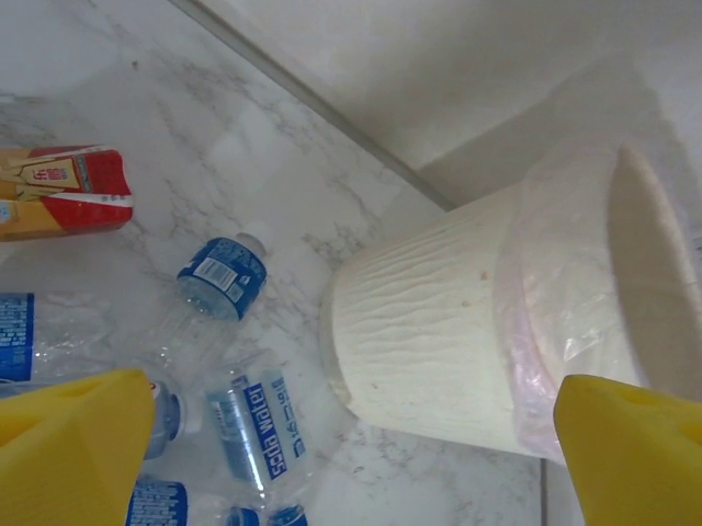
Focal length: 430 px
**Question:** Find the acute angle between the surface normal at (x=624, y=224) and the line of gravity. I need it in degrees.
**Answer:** about 88°

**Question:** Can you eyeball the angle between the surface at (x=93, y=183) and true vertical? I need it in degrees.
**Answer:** about 88°

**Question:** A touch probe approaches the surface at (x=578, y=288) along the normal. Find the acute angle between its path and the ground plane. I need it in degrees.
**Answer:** about 1°

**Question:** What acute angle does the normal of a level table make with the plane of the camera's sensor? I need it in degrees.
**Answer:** about 46°

